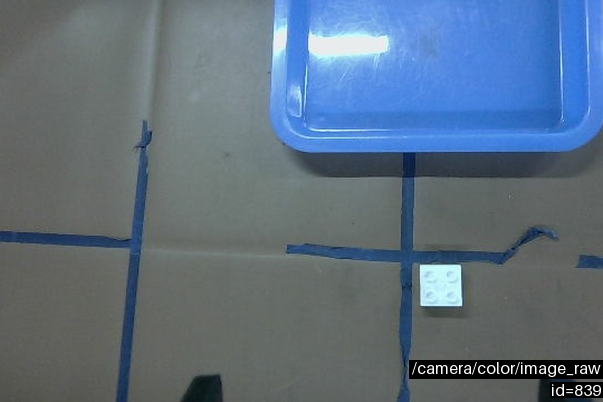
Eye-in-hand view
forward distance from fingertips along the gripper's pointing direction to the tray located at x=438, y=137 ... 0.253 m.
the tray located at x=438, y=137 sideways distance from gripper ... Right by 0.064 m.
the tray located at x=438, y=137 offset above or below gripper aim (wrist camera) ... Up by 0.078 m.
